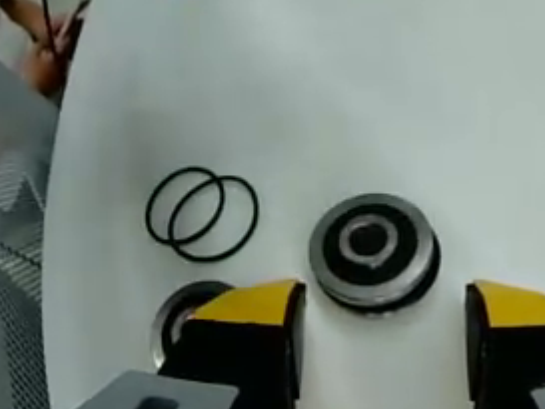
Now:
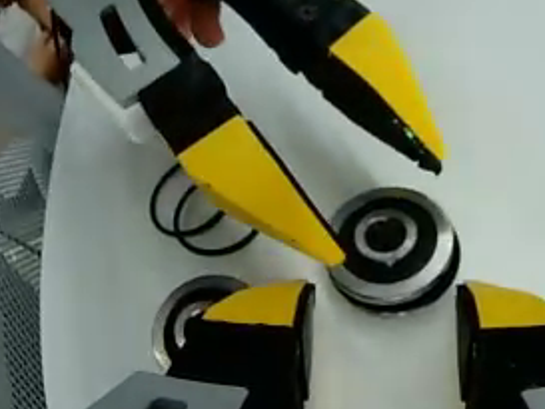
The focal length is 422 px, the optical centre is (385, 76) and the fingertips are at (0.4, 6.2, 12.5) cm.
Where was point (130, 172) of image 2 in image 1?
[126, 180]
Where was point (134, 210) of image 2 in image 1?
[130, 219]
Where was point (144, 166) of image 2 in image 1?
[140, 174]
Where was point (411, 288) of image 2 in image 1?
[394, 290]
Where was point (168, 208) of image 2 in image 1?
[163, 216]
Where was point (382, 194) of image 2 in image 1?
[365, 201]
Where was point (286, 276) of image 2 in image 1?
[275, 277]
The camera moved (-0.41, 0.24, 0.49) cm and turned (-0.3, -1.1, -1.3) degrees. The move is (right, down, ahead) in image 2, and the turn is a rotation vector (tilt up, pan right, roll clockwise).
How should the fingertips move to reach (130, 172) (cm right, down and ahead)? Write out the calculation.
Same point in image 1: (126, 180)
Lens distortion: too large to triangulate
Estimated depth ≈ 18.3 cm
Right of the camera ≈ -13.0 cm
Down from the camera ≈ 4.9 cm
Offset = (right, down, depth) − fingertips = (-13.0, 4.9, 18.3) − (0.4, 6.2, 12.5) = (-13.4, -1.3, 5.8) cm
If I closed now, would that point be between the fingertips? no
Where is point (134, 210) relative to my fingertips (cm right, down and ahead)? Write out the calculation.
Same point in image 1: (130, 219)
Lens distortion: too large to triangulate
Estimated depth ≈ 16.3 cm
Right of the camera ≈ -11.5 cm
Down from the camera ≈ 6.2 cm
Offset = (right, down, depth) − fingertips = (-11.5, 6.2, 16.3) − (0.4, 6.2, 12.5) = (-11.9, 0.0, 3.8) cm
If I closed now, would that point be between the fingertips? no
